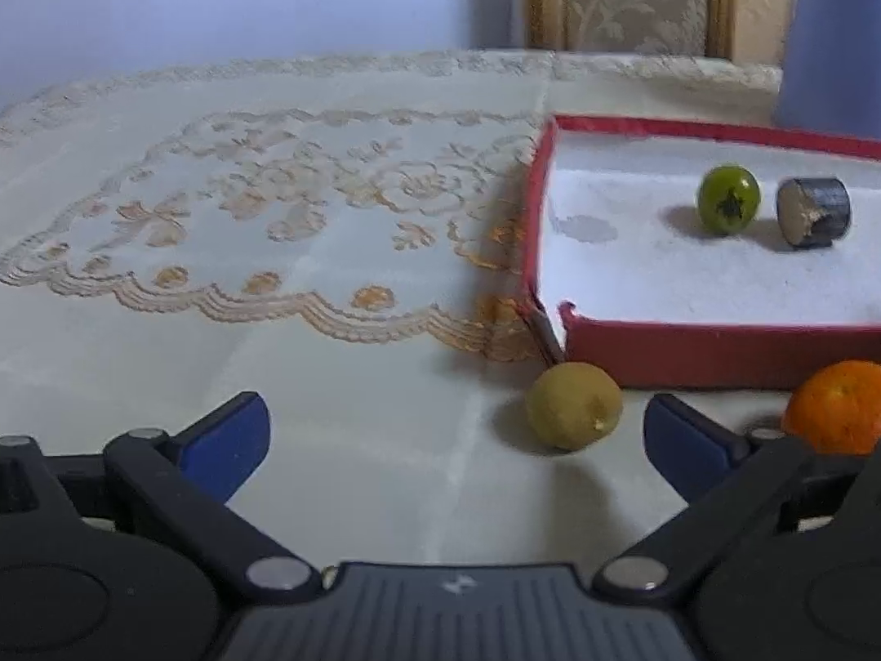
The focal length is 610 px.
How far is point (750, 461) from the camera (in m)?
0.084
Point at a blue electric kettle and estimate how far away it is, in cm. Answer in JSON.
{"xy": [878, 9], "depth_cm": 33.6}
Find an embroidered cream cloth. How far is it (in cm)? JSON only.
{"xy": [193, 238], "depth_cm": 30.5}
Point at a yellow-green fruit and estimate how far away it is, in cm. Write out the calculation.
Pixel: (574, 405)
Edges: (534, 433), (611, 378)
Span in the image = √((611 − 534)² + (433 − 378)²) = 95 px
Real span ≈ 2.8 cm
Distance = focal length × real span ÷ span in the image = 610 × 2.8 ÷ 95 = 18.0 cm
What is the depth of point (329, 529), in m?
0.150
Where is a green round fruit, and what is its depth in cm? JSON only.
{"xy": [727, 198], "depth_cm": 27.1}
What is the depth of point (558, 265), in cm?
26.7
